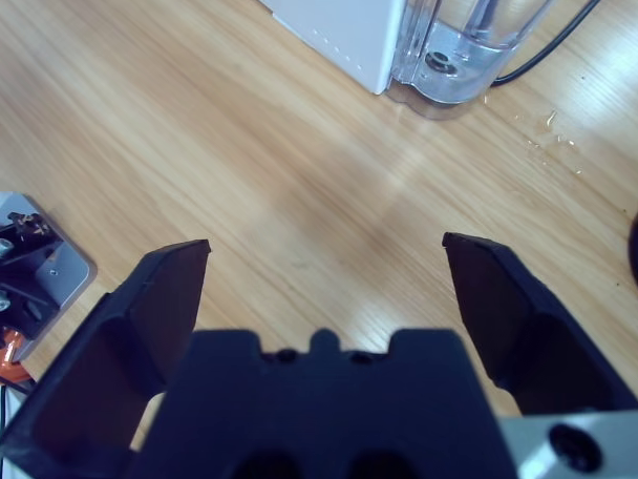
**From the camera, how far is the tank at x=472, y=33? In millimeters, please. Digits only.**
185

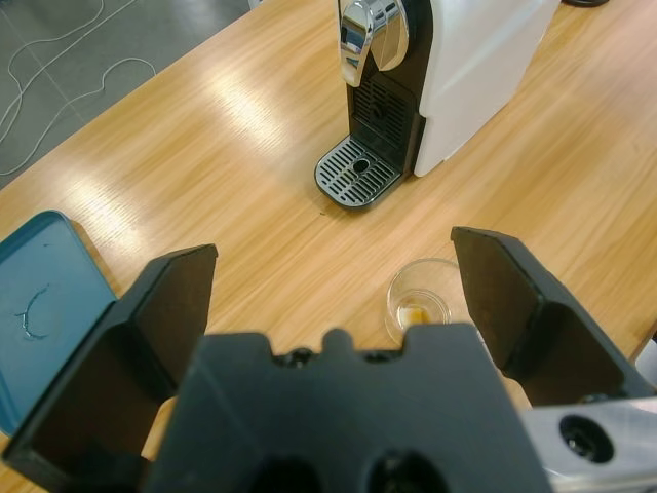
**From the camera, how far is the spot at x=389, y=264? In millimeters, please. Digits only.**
335

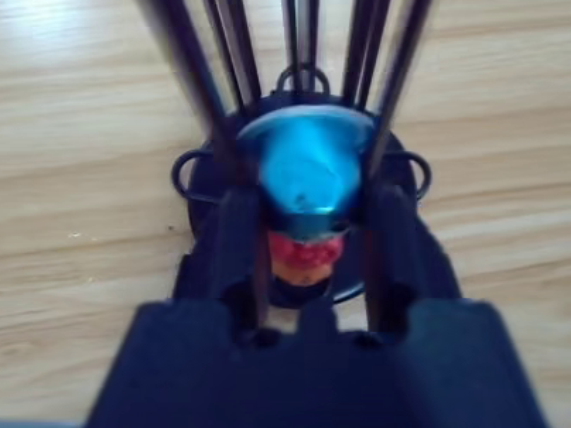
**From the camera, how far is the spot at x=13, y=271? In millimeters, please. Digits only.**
201

